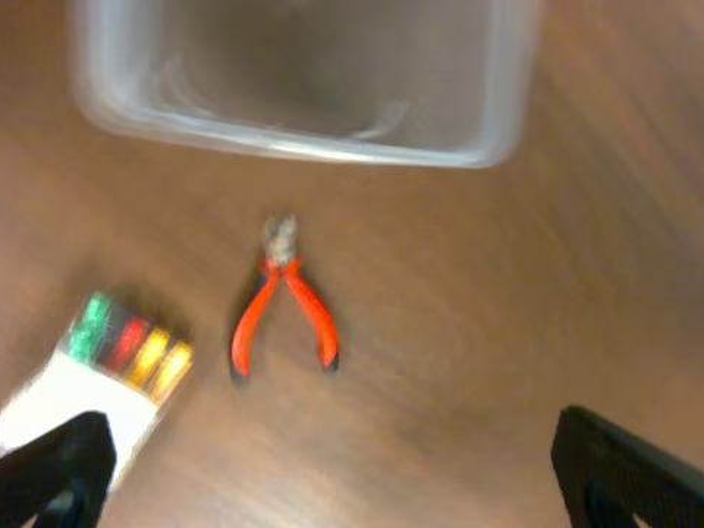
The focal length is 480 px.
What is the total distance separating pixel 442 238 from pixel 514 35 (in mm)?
152

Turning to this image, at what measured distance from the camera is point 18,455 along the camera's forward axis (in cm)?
7.0

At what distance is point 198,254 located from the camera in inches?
11.54

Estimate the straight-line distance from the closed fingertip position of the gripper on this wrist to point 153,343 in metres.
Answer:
0.220

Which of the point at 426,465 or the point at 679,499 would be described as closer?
the point at 679,499

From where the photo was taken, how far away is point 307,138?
30.4 centimetres

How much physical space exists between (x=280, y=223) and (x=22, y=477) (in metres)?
0.245

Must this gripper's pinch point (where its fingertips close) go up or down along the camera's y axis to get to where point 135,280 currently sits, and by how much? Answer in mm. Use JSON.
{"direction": "up", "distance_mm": 24}

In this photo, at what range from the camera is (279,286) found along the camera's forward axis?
0.311m

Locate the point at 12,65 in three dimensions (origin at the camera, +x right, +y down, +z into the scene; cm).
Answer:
(-18.5, -10.8, 25.1)

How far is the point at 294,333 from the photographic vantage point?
0.318m

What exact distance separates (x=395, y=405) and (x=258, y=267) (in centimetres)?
14.2

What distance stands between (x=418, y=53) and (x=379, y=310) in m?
0.175

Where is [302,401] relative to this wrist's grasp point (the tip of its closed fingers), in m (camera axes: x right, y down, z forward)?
(-0.030, 0.060, 0.231)

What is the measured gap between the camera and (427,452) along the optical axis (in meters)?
0.361

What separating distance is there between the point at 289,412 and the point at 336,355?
5.1 cm

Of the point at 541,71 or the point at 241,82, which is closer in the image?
the point at 241,82

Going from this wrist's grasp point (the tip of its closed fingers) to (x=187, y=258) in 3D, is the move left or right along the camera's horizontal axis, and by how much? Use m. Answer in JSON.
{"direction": "left", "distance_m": 0.098}

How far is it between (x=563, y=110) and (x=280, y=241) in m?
0.232

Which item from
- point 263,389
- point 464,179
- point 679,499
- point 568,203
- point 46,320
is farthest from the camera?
point 568,203

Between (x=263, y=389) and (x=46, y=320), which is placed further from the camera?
(x=263, y=389)

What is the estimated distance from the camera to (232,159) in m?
0.292

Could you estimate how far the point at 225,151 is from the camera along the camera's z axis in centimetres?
29.0

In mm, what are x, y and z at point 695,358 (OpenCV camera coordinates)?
(308, 85, 431)

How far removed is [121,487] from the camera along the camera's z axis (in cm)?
29.7

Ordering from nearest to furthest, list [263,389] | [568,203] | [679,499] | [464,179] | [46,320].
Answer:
[679,499], [46,320], [263,389], [464,179], [568,203]

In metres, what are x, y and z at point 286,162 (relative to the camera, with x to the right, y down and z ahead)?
(-0.042, -0.065, 0.302)
